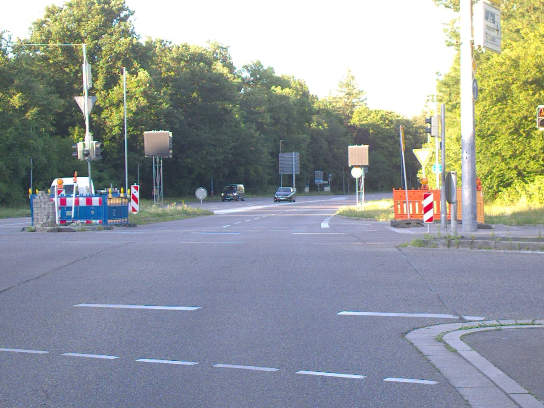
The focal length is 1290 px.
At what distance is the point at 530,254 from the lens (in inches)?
854

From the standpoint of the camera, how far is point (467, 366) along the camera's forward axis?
32.8ft

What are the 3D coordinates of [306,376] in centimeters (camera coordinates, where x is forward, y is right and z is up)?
(941, 26, -125)

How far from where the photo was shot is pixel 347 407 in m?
8.40

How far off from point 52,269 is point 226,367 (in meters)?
10.5

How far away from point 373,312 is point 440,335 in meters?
1.62

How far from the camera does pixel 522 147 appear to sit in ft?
196

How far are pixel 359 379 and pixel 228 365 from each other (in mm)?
1225

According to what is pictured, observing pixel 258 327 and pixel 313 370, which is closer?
pixel 313 370

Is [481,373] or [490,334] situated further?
[490,334]

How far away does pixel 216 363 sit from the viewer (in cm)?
1015

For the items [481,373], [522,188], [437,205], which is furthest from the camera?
[522,188]

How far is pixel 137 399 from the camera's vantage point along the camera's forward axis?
28.2 feet

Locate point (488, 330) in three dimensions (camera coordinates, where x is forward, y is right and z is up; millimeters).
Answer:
(12207, 2047, -1192)

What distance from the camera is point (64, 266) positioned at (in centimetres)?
2064

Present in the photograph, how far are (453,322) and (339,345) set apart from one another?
191 centimetres

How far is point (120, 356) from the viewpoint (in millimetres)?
10532

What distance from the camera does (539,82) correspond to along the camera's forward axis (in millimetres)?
61914

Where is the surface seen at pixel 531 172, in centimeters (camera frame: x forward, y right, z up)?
(6079, 1223, 147)

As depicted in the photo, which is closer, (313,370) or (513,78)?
(313,370)

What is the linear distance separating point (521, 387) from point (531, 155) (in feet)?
170

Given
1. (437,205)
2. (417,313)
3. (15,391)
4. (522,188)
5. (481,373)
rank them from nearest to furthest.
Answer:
(15,391) < (481,373) < (417,313) < (437,205) < (522,188)

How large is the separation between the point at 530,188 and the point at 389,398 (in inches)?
2049
